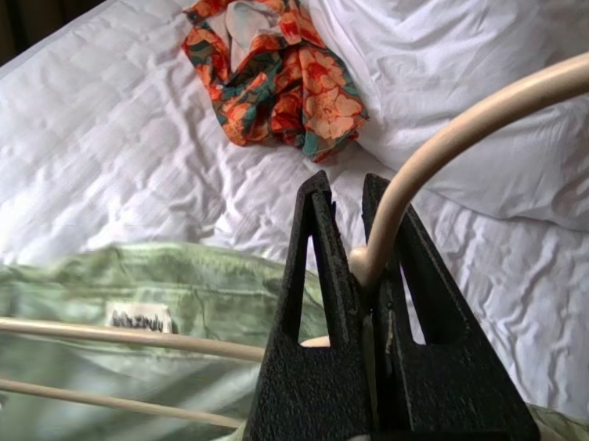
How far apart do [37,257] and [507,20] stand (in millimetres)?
753

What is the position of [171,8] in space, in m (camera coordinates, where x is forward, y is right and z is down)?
(1.017, -0.247, -0.430)

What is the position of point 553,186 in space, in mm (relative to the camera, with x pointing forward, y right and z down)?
(819, 430, -57)

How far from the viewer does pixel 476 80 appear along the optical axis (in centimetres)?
77.5

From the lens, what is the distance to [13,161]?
754 millimetres

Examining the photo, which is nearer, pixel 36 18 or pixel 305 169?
pixel 305 169

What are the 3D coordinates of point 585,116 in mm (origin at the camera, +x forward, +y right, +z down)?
(789, 470, -168)

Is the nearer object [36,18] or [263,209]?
[263,209]

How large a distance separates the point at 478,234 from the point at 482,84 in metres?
0.26

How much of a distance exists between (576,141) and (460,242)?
0.814 ft

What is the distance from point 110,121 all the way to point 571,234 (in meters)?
0.83

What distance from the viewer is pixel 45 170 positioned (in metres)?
0.76

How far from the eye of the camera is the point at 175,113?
0.87 m

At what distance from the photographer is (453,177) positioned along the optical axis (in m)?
0.86

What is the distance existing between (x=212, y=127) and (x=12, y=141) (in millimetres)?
307

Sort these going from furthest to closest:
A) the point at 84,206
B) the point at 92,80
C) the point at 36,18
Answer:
the point at 36,18, the point at 92,80, the point at 84,206

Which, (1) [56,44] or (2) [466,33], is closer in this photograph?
(2) [466,33]

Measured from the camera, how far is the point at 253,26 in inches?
35.93

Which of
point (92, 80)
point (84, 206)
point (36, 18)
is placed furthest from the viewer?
point (36, 18)

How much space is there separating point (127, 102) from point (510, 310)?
28.22 inches

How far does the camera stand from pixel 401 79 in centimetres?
82.1

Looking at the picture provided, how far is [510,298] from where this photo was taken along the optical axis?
801mm

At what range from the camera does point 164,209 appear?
0.77 meters
